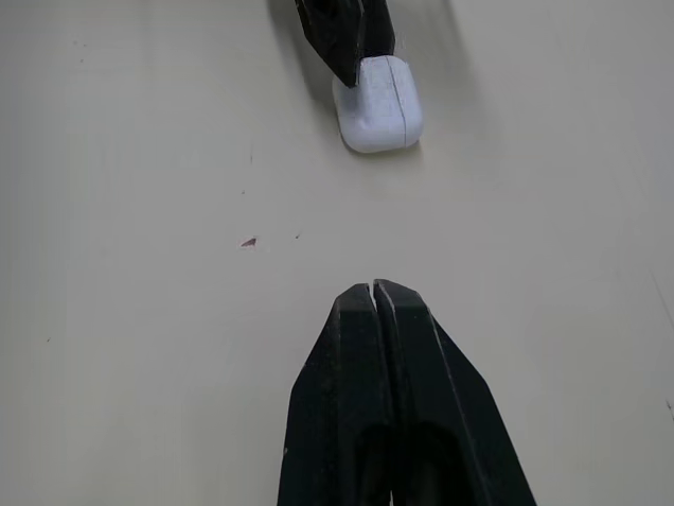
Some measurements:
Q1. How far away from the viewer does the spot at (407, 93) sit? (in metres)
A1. 0.216 m.

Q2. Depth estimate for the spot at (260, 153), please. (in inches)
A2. 8.2 in.

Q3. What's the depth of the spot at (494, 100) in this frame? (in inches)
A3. 9.7 in.

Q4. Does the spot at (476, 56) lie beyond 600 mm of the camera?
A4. No.

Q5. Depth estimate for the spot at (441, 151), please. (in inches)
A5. 8.9 in.

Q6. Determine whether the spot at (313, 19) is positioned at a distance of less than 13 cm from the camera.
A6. No.

